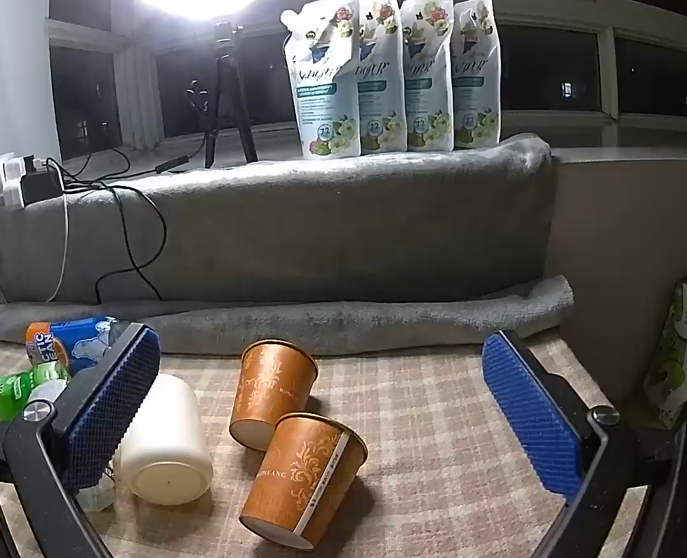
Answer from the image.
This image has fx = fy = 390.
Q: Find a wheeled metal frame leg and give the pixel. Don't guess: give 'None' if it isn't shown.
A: None
Q: For my depth test, please say which of the point at (173, 402) and the point at (524, 197) is the farther object.
A: The point at (524, 197) is further.
